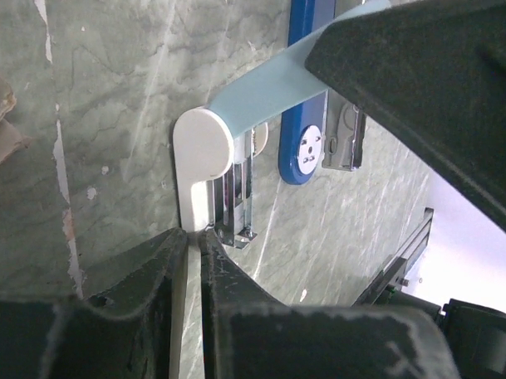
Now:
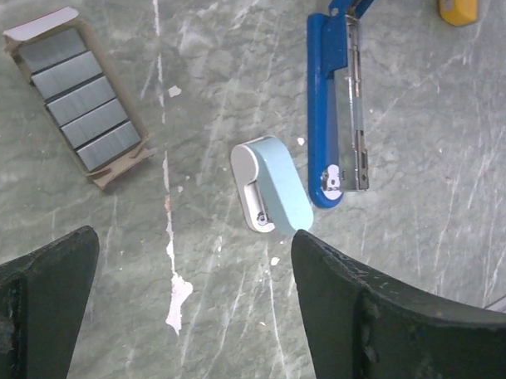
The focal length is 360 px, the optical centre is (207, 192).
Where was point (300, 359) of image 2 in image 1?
hidden
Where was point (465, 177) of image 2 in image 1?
hidden
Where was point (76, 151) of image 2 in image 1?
out of view
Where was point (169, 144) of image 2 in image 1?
[66, 108]
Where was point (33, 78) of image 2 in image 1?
out of view
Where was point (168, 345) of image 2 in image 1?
out of view
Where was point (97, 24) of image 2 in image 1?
out of view
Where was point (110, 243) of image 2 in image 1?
out of view
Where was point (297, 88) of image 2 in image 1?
[279, 2]
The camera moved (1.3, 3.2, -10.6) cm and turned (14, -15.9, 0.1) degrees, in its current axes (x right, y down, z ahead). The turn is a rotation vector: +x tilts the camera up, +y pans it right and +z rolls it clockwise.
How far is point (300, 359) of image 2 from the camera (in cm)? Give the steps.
Same point in image 1: hidden, so can't triangulate
Depth by eye ~ 28.7 cm
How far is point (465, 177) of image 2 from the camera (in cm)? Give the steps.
Same point in image 1: hidden, so can't triangulate
Depth by eye ~ 43.4 cm
